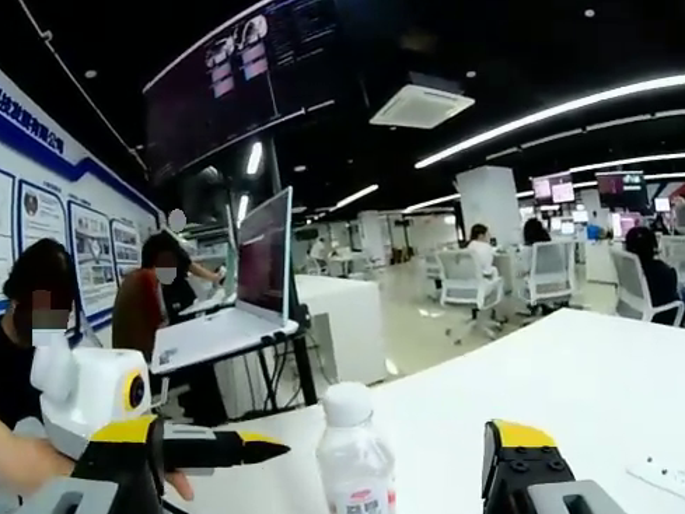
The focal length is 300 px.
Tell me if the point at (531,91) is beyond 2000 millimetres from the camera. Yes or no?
Yes.

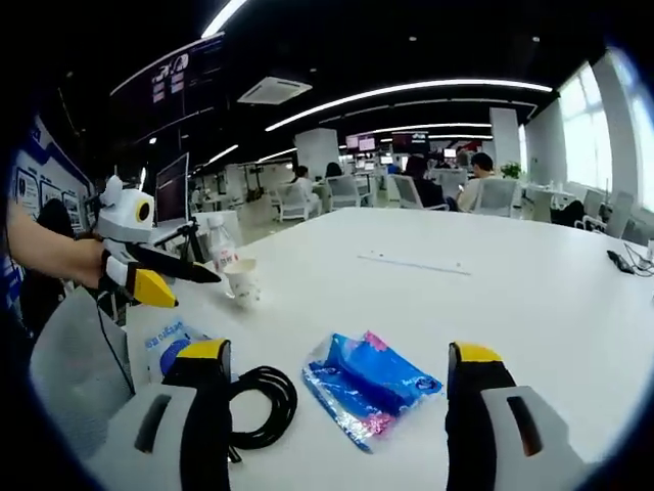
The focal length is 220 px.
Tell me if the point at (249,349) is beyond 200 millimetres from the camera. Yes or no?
Yes.

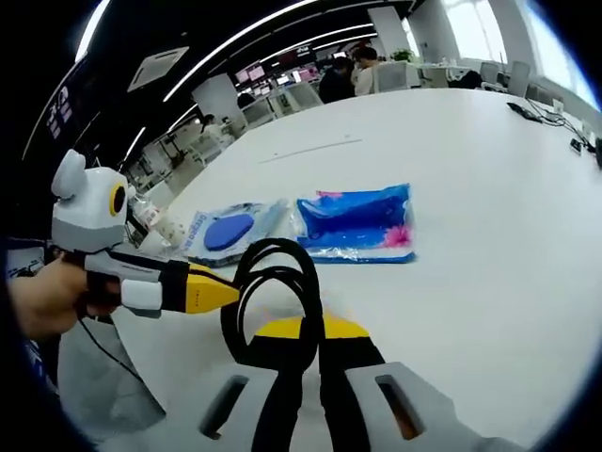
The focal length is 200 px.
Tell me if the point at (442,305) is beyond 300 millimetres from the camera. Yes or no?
No.

